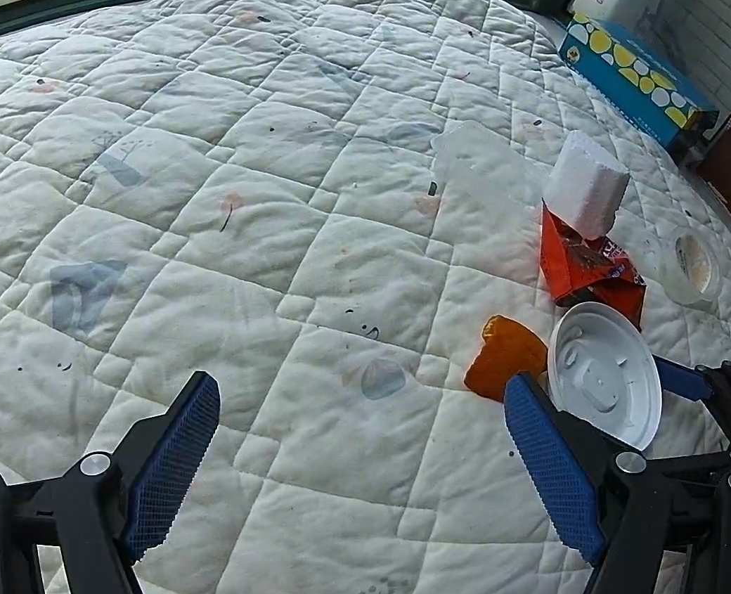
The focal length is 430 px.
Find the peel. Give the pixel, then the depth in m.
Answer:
(505, 361), 0.210 m

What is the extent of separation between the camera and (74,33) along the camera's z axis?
0.969ft

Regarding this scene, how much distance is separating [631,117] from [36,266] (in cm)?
64.9

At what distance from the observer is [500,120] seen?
1.196 ft

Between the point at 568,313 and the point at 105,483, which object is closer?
the point at 105,483

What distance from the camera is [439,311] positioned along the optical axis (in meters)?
0.239

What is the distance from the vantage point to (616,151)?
407mm

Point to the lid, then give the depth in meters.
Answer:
(606, 375), 0.242 meters

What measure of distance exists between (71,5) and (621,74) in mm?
694

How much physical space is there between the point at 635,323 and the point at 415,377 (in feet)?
0.542

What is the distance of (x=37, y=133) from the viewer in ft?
0.745

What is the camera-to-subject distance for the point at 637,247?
0.317 metres

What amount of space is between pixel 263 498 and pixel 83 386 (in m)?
0.096

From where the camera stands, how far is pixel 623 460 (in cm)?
7.3

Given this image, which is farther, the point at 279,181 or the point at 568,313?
the point at 279,181

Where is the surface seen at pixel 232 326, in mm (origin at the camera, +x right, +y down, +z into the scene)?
(-64, 15, 203)

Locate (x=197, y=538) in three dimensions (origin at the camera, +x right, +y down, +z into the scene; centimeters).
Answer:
(-6.9, 10.2, 15.0)

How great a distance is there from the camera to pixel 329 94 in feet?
1.054

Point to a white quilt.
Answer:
(220, 207)
